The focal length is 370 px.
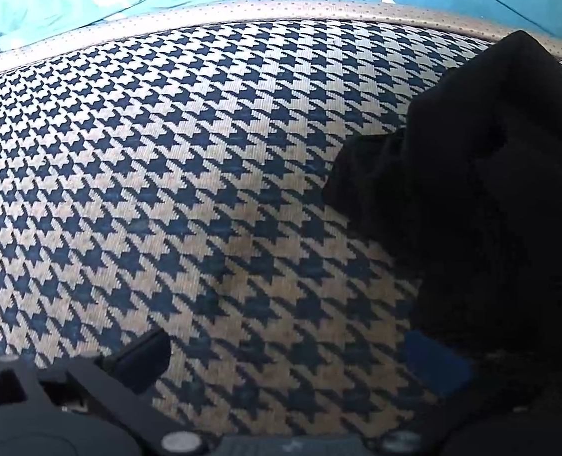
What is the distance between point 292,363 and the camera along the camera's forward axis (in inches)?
6.27

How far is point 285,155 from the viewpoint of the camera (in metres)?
0.226

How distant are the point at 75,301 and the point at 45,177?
109 mm

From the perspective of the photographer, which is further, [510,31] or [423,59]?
[510,31]

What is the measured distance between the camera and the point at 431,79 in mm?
260

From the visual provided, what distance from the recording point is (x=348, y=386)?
0.151m

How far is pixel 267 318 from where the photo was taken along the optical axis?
0.173 meters

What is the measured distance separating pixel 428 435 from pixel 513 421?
0.74 inches

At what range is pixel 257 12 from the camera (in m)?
0.319

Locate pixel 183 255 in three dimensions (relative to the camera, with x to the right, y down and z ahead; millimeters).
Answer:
(-52, 14, 193)

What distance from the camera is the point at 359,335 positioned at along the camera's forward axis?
0.165 metres

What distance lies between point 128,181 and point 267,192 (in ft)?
0.297

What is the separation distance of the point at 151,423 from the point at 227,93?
0.239 m

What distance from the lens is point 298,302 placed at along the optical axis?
176 mm

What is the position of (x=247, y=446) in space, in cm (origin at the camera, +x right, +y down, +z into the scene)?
(-0.6, 3.9, 5.9)

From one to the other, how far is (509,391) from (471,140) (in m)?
0.134

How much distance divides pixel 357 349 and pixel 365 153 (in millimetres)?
104

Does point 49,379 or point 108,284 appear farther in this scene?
point 108,284

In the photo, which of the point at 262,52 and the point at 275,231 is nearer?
the point at 275,231

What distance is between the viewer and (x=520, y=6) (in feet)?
0.985

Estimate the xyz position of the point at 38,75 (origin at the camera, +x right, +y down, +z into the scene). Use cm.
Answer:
(-25.7, -16.4, 31.0)

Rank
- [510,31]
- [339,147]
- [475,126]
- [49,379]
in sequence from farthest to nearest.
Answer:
[510,31], [339,147], [475,126], [49,379]

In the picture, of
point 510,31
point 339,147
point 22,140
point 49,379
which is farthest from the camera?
point 510,31
